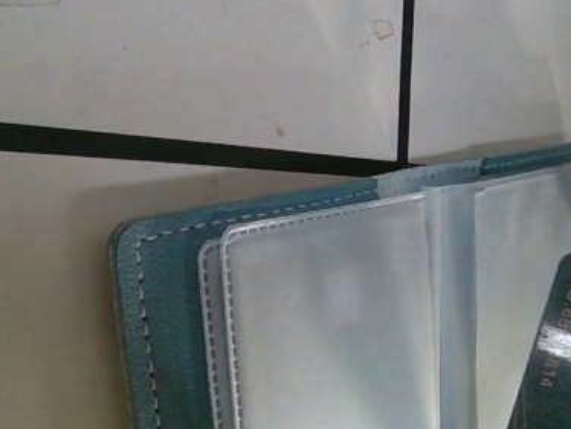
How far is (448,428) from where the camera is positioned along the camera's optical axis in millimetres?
146

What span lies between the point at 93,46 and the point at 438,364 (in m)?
0.102

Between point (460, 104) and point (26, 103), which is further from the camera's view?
point (460, 104)

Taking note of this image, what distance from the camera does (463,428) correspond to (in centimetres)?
15.0

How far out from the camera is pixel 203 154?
0.342 ft

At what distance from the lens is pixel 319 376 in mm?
115

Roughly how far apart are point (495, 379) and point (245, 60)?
10.9cm

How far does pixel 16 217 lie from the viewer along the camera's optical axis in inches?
3.29

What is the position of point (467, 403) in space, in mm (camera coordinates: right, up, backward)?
(45, -47, -152)

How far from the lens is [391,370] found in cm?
13.0

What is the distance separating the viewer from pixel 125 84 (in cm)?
9.4

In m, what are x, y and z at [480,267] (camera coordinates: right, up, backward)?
(0.048, -0.014, -0.154)

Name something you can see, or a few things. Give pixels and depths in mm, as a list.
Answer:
- teal-blue stitched folding card holder [154, 322]: 92 mm

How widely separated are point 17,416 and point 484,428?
122 millimetres

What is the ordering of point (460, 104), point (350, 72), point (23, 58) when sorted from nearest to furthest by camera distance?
point (23, 58), point (350, 72), point (460, 104)

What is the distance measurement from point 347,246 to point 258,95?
0.033 meters

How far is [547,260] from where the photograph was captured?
0.179 metres

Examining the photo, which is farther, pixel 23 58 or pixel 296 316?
pixel 296 316
